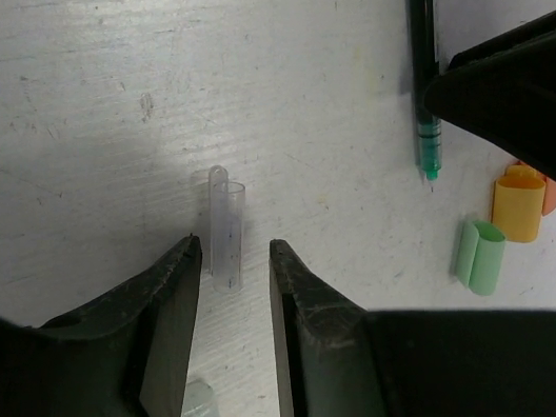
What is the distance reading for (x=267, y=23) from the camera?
0.444 feet

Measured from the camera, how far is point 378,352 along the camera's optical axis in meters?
0.039

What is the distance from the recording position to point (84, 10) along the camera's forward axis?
0.105 meters

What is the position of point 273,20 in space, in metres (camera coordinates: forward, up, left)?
(0.136, 0.062, 0.002)

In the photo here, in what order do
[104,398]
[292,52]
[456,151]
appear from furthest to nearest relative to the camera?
1. [456,151]
2. [292,52]
3. [104,398]

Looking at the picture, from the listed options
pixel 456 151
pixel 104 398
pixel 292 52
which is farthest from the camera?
pixel 456 151

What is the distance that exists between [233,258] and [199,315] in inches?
1.06

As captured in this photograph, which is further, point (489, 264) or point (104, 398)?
point (489, 264)

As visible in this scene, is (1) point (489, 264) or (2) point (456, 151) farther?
(1) point (489, 264)

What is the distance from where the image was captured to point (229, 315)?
0.568 ft

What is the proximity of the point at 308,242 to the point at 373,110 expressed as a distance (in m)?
0.063

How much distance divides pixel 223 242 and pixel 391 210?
9.1cm

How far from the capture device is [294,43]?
143 mm

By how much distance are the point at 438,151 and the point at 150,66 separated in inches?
5.34

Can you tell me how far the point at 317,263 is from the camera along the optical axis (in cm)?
19.1

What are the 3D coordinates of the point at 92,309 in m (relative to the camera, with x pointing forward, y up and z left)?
(0.082, -0.021, 0.038)

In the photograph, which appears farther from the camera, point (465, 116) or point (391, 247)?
point (391, 247)

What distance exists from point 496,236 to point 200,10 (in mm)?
201

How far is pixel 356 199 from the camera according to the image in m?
0.190

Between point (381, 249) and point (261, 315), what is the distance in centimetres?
7.2

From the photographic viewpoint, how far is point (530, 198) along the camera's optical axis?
0.786 ft

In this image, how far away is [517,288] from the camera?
0.323 m

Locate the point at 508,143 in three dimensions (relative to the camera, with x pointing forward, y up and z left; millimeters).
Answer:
(157, 24, -85)
